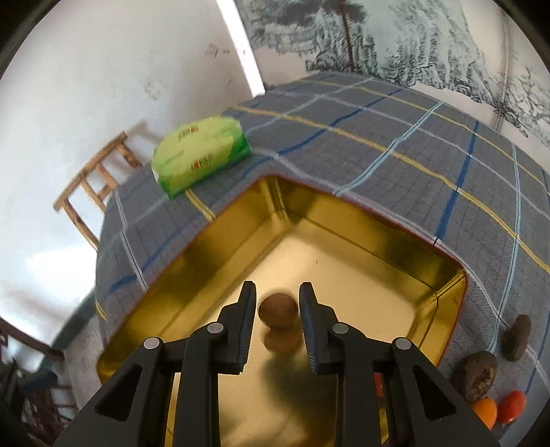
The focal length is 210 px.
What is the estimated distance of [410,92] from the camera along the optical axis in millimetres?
353

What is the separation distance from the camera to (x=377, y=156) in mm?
232

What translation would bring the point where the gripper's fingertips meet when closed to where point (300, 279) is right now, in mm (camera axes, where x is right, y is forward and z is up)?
(19, 39, -1)

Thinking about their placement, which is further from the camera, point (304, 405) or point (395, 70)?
point (395, 70)

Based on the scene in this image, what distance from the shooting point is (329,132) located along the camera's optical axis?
282 mm

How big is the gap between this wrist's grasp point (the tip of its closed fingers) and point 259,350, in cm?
5.6

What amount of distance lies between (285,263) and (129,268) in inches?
7.29

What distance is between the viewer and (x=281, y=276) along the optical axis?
0.17 meters

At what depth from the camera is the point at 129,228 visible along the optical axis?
0.781ft

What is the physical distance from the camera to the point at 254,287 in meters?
0.11

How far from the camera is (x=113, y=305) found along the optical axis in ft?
0.56

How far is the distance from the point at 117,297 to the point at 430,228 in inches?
12.93

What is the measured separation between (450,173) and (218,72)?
101.2 centimetres

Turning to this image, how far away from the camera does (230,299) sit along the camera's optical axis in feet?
0.56

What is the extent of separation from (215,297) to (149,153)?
0.91 m

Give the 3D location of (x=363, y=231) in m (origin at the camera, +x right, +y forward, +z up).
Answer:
(0.065, 0.147, 0.001)

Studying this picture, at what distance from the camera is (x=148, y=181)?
33.2cm

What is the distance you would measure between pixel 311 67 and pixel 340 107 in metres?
0.48

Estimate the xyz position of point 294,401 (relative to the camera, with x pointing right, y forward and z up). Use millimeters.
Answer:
(13, 114, -119)

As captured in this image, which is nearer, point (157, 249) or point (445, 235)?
point (445, 235)

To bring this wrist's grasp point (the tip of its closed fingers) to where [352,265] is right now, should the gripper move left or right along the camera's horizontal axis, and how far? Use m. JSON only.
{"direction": "right", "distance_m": 0.061}

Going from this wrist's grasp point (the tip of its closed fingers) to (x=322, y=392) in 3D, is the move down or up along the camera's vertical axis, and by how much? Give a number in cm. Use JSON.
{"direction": "down", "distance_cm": 7.4}

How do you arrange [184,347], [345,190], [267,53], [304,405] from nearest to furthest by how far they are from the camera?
[184,347], [304,405], [345,190], [267,53]

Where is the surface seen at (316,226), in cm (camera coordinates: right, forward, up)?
(3.7, 19.0, 0.6)

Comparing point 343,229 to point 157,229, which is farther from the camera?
point 157,229

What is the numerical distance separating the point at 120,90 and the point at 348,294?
1.00 m

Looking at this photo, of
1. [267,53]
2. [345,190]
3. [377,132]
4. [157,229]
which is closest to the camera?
[345,190]
